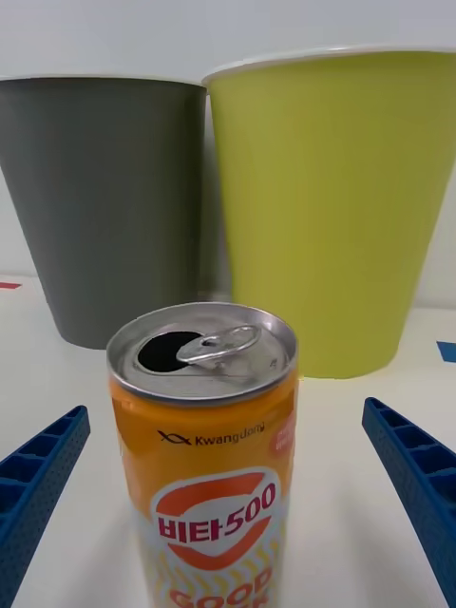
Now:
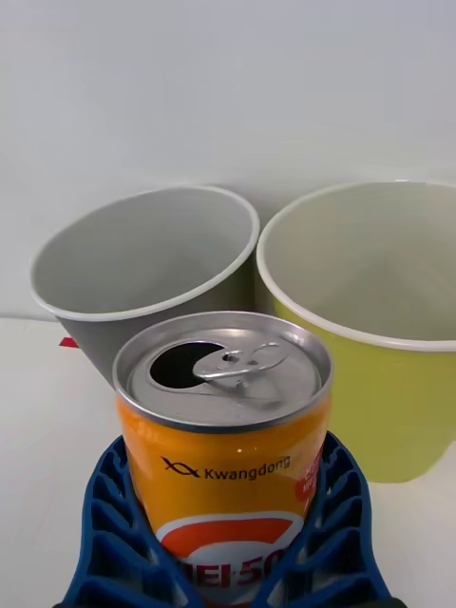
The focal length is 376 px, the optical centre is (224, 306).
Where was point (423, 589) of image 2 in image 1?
[369, 455]
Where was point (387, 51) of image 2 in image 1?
out of view
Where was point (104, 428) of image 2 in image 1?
[15, 337]
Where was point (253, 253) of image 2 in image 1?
[199, 91]
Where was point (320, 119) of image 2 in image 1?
[272, 29]
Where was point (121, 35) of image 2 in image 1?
out of view
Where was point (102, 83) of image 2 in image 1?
out of view
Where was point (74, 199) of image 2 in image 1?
hidden
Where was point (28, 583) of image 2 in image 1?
out of view
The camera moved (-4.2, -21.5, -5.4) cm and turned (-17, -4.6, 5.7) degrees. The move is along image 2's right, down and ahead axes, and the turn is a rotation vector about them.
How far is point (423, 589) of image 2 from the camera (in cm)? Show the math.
In image 1: (369, 455)
Lens distortion: small
Corrected for the turn = (369, 455) rotated by (17, 4.6, -5.7) degrees = (403, 324)
Disparity in y = 324 − 589 = -265 px
Pixels from centre = 324 − 306 = 18 px
Depth = (focal length × move down − pixels from centre × move ahead) / disparity = (376 × (-21.5) − 18 × (-5.4)) / (-265) = (-8084 − (-97.2)) / (-265) = -7986.8 / (-265) = 30.1 cm
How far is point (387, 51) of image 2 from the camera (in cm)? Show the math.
In image 1: out of view, so can't triangulate
Depth by eye ≈ 27.7 cm
